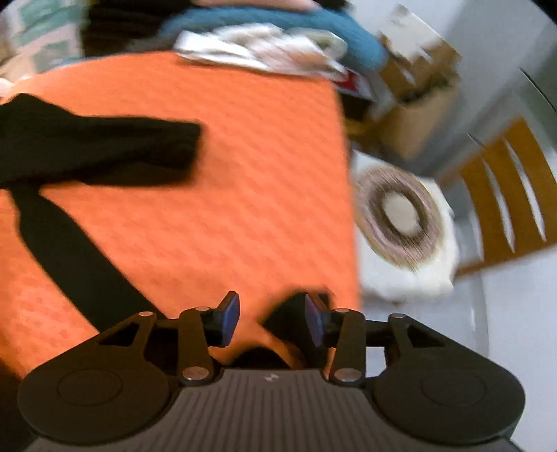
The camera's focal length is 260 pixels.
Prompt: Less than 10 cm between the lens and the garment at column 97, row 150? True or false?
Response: False.

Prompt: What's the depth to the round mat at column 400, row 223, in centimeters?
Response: Its depth is about 74.1 cm.

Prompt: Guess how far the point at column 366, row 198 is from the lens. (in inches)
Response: The depth is 29.6 in.

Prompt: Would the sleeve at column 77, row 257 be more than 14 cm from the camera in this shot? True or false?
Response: True.

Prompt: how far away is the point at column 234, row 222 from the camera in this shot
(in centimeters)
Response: Looks like 28.9 cm.

